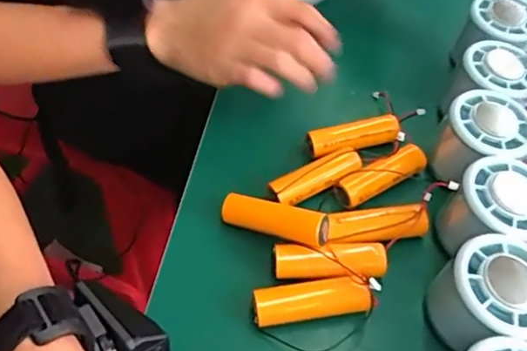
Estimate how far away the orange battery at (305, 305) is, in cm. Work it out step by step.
Edges: (253, 310), (371, 291)
Actual size ≈ 7.3 cm
Size in pixels = sqrt((371 - 253)^2 + (310 - 291)^2) = 120 px
Focal length ≈ 550 px
Distance = focal length * actual size / size in pixels = 550 * 7.3 / 120 = 33.5 cm
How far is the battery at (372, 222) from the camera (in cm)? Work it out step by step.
Edges: (327, 231), (428, 219)
Actual size ≈ 6.9 cm
Size in pixels = sqrt((428 - 327)^2 + (231 - 219)^2) = 102 px
Distance = focal length * actual size / size in pixels = 550 * 6.9 / 102 = 37.2 cm
